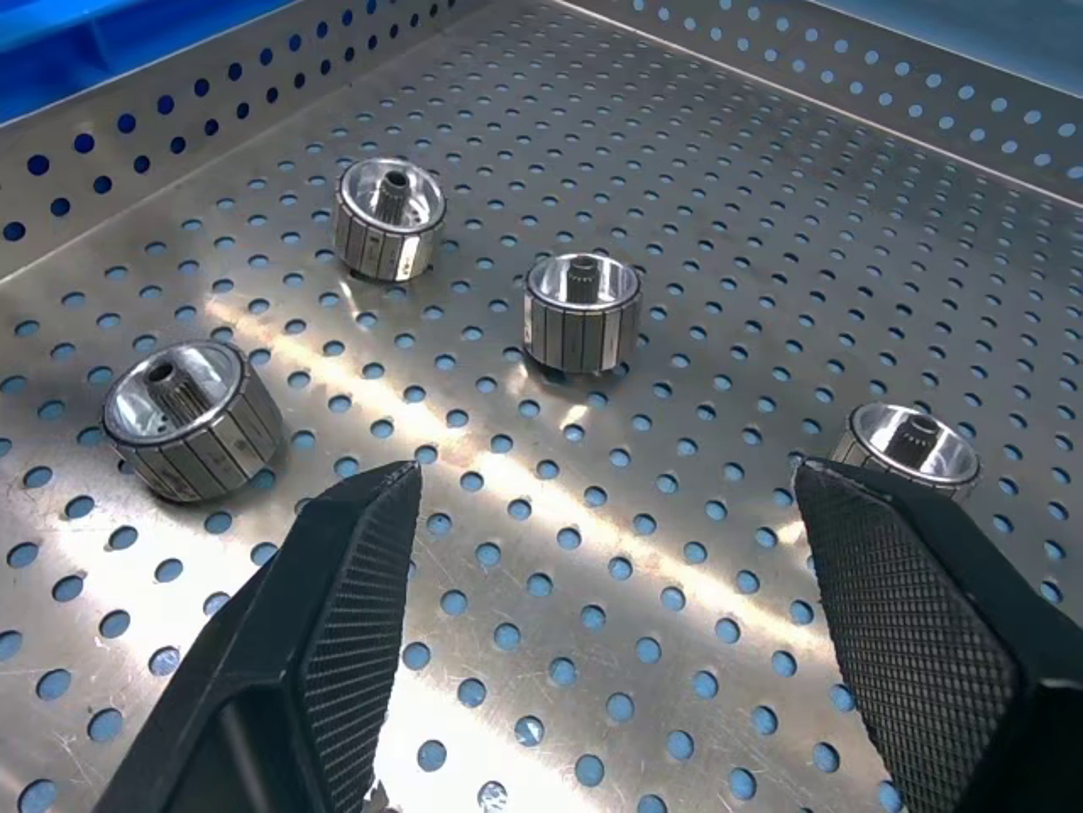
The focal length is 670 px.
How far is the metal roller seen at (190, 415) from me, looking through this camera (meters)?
0.182 m
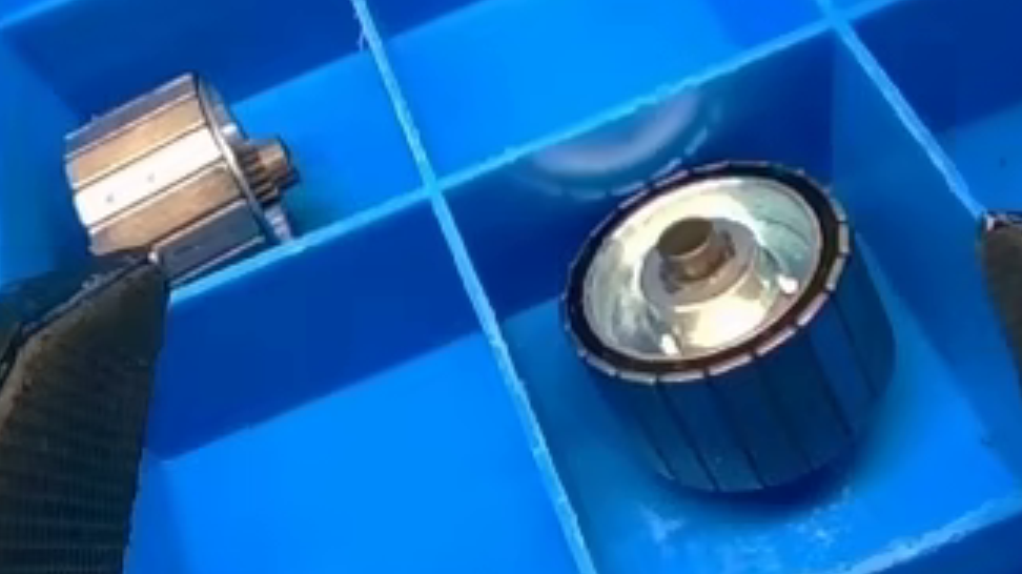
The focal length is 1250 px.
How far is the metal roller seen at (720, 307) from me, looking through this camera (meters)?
0.140 m
